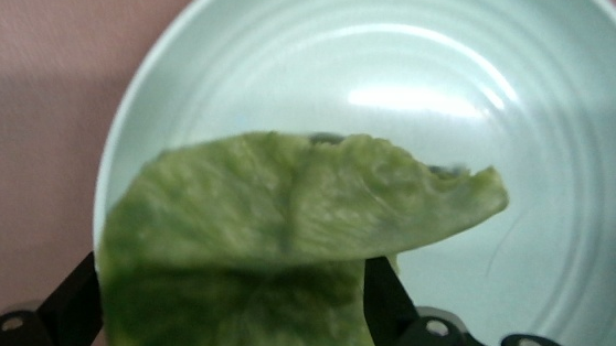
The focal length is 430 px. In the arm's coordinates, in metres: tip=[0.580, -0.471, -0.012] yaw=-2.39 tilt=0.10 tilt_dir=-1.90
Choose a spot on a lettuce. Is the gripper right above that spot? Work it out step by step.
Lettuce: at (273, 262)
Spot straight below the gripper: (239, 275)
Offset right in the image ≈ 0.012 m
Offset up in the image ≈ 0.009 m
Image right, in the arm's axes = (cos(yaw), sin(yaw)) = (cos(-2.39), sin(-2.39)) = (-0.731, -0.683)
Image up, in the arm's axes = (-sin(yaw), cos(yaw)) = (0.683, -0.731)
Move = offset right · image right + offset up · image up = 0.012 · (-0.731, -0.683) + 0.009 · (0.683, -0.731) = (-0.003, -0.015) m
Goal = tip + move = (0.580, -0.471) + (-0.003, -0.015) = (0.577, -0.486) m
Length of the move = √((-0.003)² + (-0.015)²) = 0.015 m
Lined up (within 0.02 m)? 0.015 < 0.02, so yes
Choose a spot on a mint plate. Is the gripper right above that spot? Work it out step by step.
Mint plate: at (439, 32)
Spot straight below the gripper: (239, 275)
Offset right in the image ≈ 0.078 m
Offset up in the image ≈ 0.091 m
Image right, in the arm's axes = (cos(yaw), sin(yaw)) = (cos(-2.39), sin(-2.39)) = (-0.731, -0.683)
Image up, in the arm's axes = (-sin(yaw), cos(yaw)) = (0.683, -0.731)
Move = offset right · image right + offset up · image up = 0.078 · (-0.731, -0.683) + 0.091 · (0.683, -0.731) = (0.005, -0.120) m
Goal = tip + move = (0.580, -0.471) + (0.005, -0.120) = (0.585, -0.591) m
Length of the move = √(0.005² + (-0.120)²) = 0.120 m
Lined up (within 0.02 m)? 0.120 ≥ 0.02, so no
